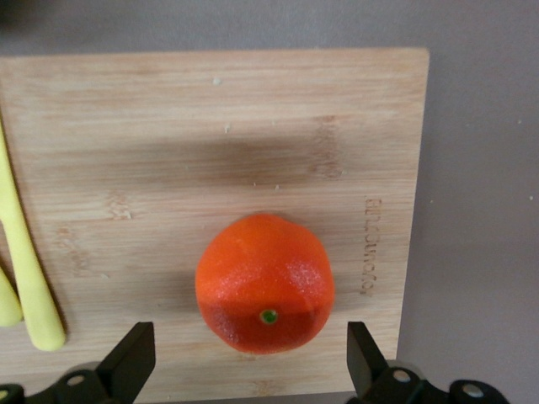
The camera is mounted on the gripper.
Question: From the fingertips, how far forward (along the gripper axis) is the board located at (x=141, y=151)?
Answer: Approximately 0.026 m

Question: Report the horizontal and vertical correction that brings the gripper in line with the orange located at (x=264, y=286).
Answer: 0.007 m right and 0.026 m up

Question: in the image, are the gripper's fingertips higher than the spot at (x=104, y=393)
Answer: Yes

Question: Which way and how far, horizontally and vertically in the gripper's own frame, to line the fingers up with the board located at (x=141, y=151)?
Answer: 0.063 m left and 0.090 m up

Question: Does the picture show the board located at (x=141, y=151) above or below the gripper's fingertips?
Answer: Above

